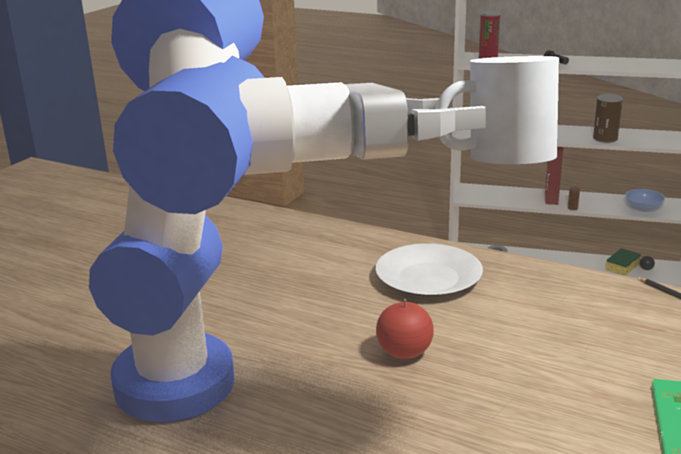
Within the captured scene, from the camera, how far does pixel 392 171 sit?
328.0 centimetres

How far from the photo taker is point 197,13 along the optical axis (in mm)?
698

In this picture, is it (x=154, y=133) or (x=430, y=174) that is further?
(x=430, y=174)

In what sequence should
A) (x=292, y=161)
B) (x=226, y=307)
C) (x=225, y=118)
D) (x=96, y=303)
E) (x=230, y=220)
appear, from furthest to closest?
(x=230, y=220) → (x=226, y=307) → (x=96, y=303) → (x=292, y=161) → (x=225, y=118)

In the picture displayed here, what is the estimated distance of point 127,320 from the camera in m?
0.856

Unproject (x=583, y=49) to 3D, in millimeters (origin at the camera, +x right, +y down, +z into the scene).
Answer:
(1255, -918, 4378)

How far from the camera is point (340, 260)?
3.980 feet

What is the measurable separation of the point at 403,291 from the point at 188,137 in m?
0.553

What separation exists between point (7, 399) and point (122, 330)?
16.6 centimetres

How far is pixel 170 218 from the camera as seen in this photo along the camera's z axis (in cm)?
81.5

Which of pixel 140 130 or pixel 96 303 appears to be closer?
pixel 140 130

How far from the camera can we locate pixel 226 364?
36.54 inches

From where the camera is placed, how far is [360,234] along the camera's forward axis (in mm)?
1288

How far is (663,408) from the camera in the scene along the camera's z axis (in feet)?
2.871

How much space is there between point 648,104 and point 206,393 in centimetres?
349.8

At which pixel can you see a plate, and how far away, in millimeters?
(429,269), 1174 millimeters

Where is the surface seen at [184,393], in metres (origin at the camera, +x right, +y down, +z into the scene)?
(-0.163, 0.174, 0.884)

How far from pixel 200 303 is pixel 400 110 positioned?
360 millimetres
